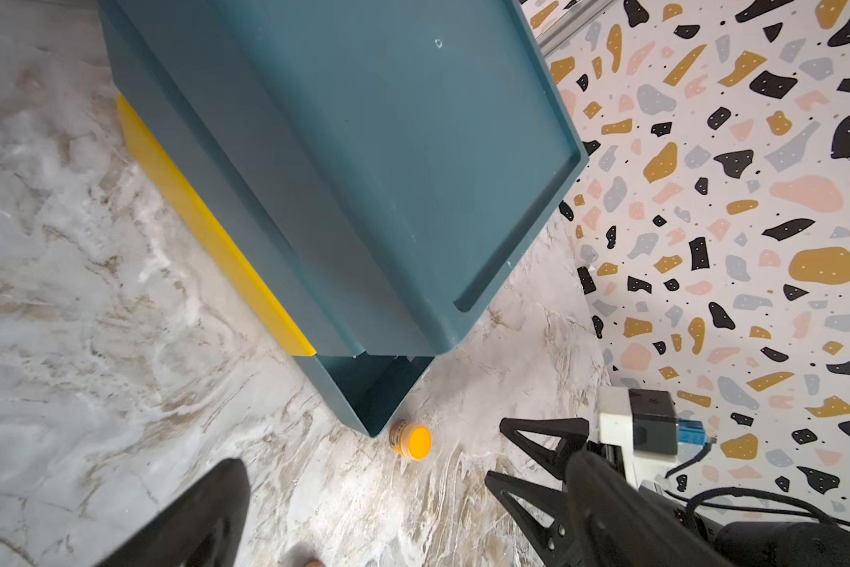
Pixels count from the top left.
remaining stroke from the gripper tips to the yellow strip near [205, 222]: 165 millimeters
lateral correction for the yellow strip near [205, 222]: left
